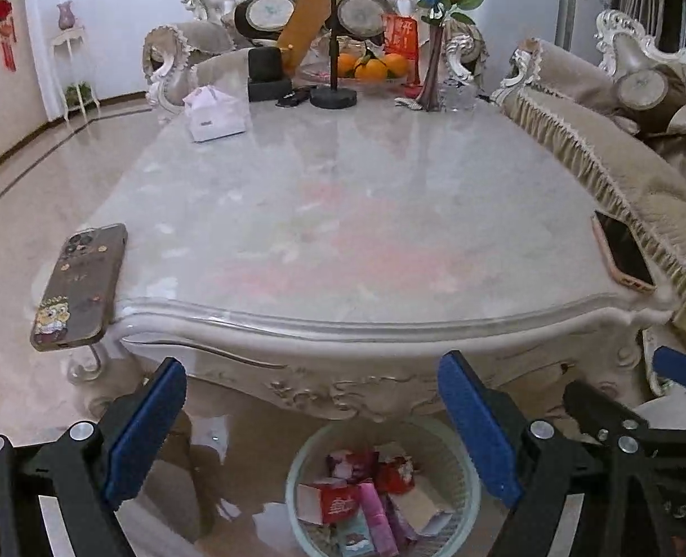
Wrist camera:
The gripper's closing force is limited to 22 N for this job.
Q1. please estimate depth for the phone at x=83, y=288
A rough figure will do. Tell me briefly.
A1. Maybe 24 cm.

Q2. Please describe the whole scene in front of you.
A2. You are facing a large pale table with carved edges in a living room with ornate, light-coloured seating. Two phones lie near its front corners, while a tissue box, some orange fruit and other items sit at the far end. A pale basket holding colourful boxes and wrappers stands on the floor below.

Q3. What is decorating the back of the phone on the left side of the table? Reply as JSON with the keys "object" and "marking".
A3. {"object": "phone", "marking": "cartoon sticker"}

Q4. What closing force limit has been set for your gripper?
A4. 22 N

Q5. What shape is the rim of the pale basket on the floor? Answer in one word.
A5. Round

